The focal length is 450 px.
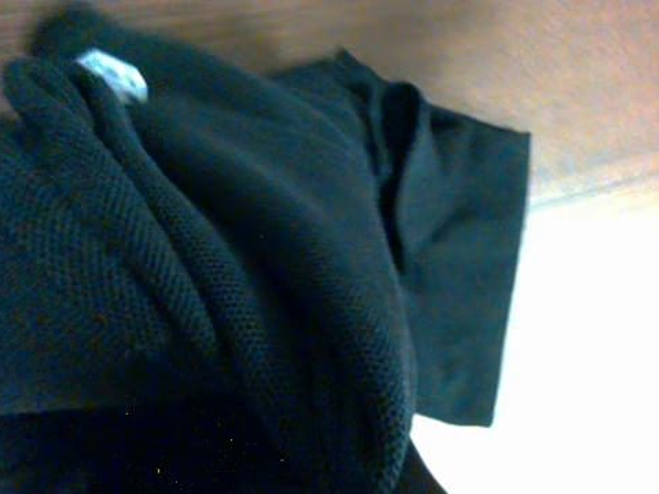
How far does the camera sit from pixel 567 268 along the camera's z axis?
32.3 centimetres

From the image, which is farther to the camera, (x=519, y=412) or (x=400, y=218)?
(x=519, y=412)

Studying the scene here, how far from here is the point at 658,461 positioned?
0.362 m

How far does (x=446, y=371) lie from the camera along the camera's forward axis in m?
0.291

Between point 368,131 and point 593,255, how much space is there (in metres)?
0.204

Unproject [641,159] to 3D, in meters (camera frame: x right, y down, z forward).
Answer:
(0.245, -0.069, 0.338)

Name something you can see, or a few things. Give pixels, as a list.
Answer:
- white neck label (111, 76)

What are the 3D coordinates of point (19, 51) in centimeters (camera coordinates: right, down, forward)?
(-15.0, -9.5, 22.0)

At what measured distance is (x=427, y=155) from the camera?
0.898 ft

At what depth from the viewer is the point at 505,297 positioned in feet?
0.996

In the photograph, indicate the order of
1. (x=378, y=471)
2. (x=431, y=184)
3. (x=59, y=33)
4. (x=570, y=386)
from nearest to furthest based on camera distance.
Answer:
(x=378, y=471), (x=59, y=33), (x=431, y=184), (x=570, y=386)

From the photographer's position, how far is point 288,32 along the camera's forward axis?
25.7 centimetres

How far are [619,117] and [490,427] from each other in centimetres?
25.2

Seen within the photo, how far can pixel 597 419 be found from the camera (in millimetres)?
340

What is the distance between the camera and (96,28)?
224 millimetres

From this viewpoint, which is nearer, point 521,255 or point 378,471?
point 378,471

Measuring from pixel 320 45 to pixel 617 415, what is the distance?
356mm

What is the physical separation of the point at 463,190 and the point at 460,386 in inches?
5.16
